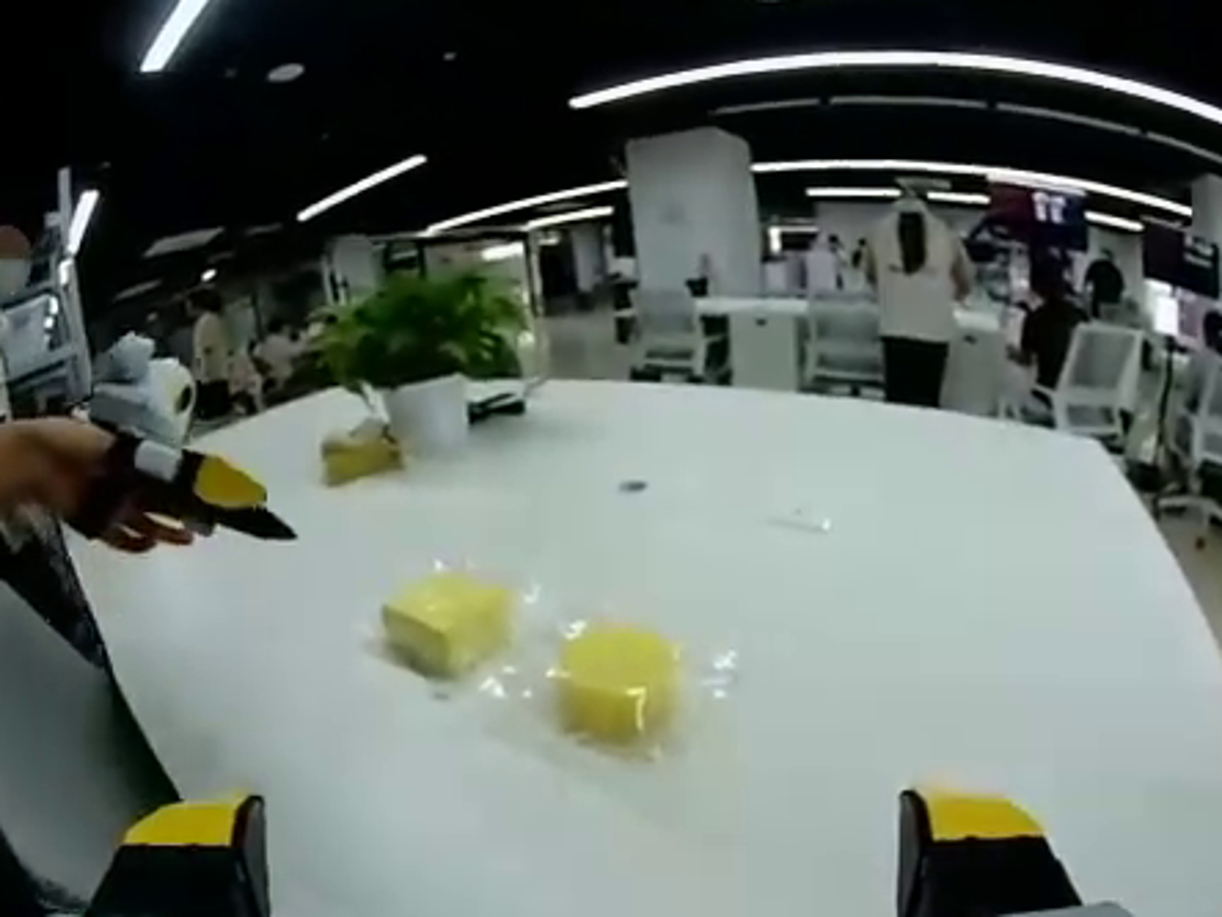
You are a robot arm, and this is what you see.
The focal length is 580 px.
> If depth is the z coordinate along the optical axis, pointing away from the lens, is the depth of the potted plant lower than that of the yellow silicone block near 449,618?
no
> Would the lens need a longer focus distance for the potted plant than for the yellow silicone block near 449,618?
yes
> In a 1x2 grid whose cells are indexed by increasing x, which cell contains the potted plant, column 0 or column 1?
column 0
> If only the left half of the picture were blacked out, would the potted plant be mostly blacked out too?
yes
